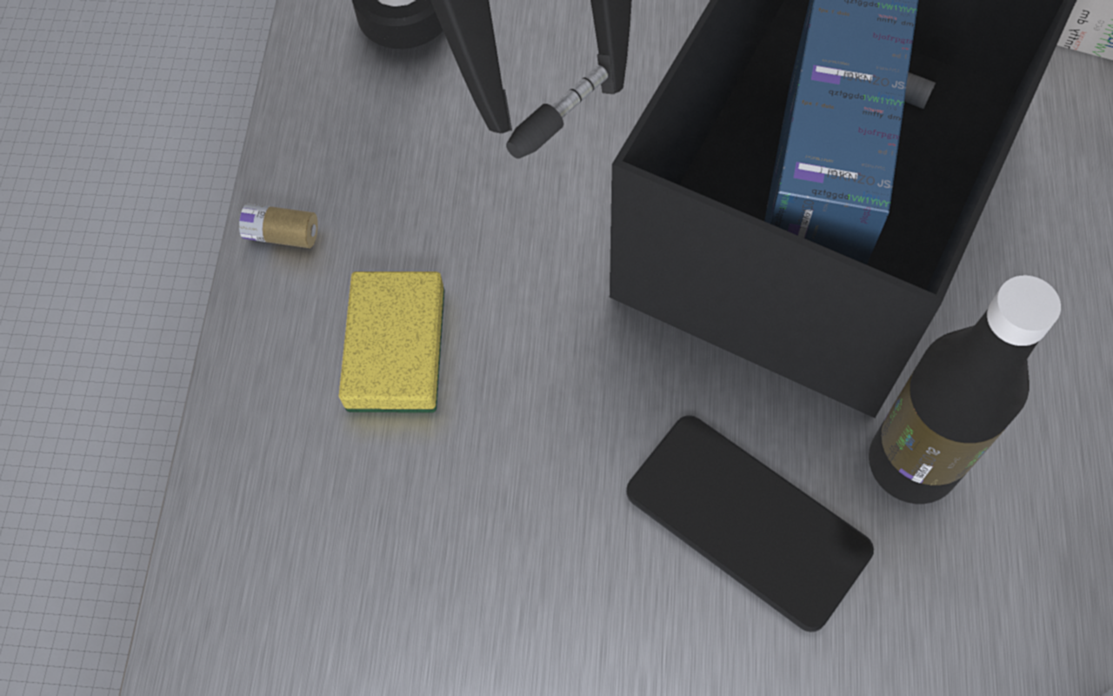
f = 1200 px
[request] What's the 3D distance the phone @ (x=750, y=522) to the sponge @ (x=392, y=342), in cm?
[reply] 26.6 cm
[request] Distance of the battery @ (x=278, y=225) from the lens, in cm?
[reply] 85.2 cm
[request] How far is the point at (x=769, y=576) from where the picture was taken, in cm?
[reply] 75.2 cm
